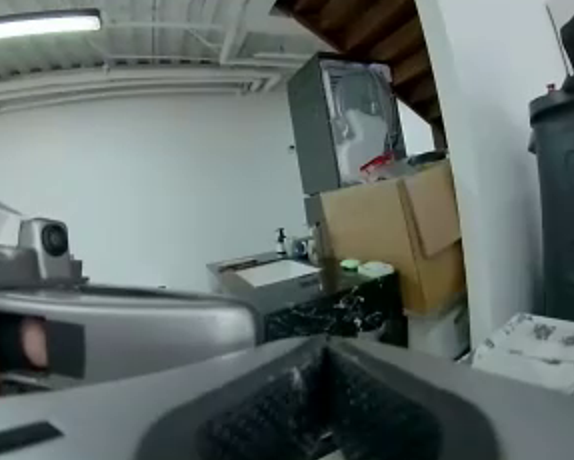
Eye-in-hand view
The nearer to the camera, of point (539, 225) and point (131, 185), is point (539, 225).
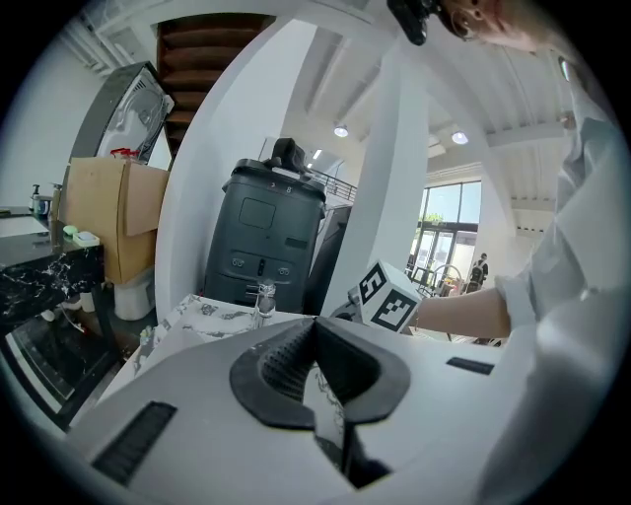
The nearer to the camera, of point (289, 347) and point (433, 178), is point (289, 347).
